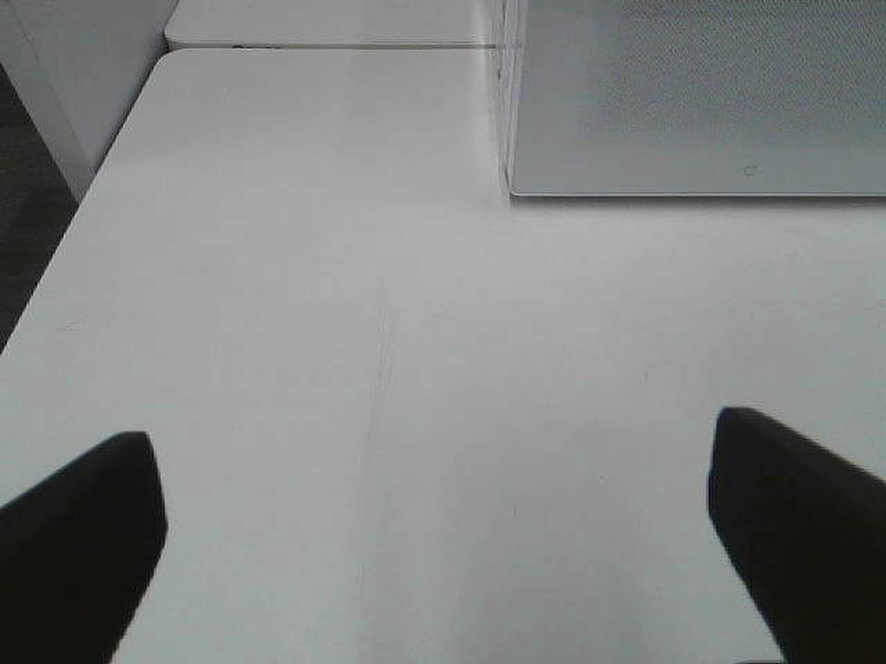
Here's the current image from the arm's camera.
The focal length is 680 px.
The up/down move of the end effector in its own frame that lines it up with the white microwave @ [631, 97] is 0.036 m up.
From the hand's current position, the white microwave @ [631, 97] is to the right.
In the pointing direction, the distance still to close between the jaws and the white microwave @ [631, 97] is 0.392 m.
